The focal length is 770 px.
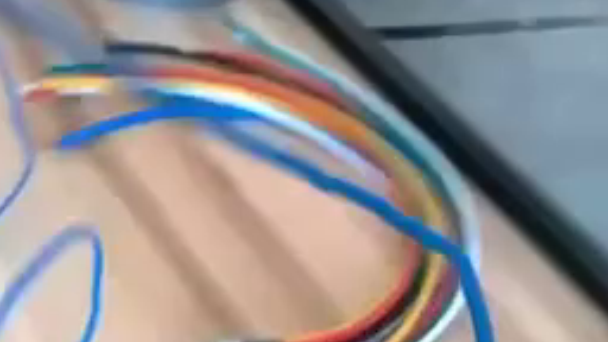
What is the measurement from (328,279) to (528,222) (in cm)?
13.7

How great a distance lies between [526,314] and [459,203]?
0.245ft

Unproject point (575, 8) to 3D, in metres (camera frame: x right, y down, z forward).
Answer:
(1.091, -0.651, 3.020)

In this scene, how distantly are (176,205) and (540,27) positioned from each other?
261.8cm

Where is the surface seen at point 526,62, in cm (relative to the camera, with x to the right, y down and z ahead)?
(74.1, -35.8, 251.7)

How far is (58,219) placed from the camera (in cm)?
36.8

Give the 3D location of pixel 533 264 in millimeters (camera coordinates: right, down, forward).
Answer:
(131, 53, 422)

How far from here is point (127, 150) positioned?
1.376 feet

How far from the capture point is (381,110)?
49.5 cm

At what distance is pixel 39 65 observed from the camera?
0.46 m

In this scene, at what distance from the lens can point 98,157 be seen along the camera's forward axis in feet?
1.34

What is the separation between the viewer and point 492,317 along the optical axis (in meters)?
0.38

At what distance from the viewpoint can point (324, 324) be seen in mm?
353

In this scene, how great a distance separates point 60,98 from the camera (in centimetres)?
43.9

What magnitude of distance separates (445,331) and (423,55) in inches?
81.30

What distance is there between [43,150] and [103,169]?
29mm

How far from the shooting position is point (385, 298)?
359 mm
